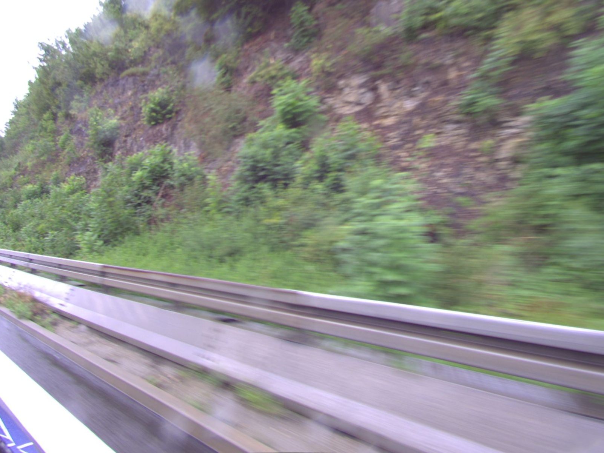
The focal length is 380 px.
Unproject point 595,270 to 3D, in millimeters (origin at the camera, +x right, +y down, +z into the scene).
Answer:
(3619, 526, 4736)

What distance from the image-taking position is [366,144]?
940cm

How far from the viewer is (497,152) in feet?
24.6

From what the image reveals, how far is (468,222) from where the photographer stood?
700 cm

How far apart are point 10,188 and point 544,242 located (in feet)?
106

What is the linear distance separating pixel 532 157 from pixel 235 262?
5866mm

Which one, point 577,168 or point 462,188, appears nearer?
point 577,168

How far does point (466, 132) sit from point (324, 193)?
134 inches

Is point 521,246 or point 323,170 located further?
point 323,170

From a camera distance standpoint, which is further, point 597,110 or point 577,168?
point 597,110

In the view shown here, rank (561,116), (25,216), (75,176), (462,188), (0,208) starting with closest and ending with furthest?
(561,116) → (462,188) → (25,216) → (75,176) → (0,208)

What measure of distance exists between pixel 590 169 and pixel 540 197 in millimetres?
836

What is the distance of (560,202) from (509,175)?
4.78 ft

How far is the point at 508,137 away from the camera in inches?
296

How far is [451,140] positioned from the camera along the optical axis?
8664mm

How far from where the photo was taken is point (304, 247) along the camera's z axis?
22.8 feet

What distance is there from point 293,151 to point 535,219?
217 inches

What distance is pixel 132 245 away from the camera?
36.2ft

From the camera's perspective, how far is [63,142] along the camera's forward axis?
2799 cm

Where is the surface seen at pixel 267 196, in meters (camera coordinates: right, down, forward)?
(-0.87, -0.74, 9.51)

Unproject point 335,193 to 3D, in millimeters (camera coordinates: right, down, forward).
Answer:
(793, -761, 9037)

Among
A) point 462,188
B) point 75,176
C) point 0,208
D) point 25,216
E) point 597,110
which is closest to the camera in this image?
point 597,110

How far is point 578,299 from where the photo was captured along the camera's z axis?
4311mm
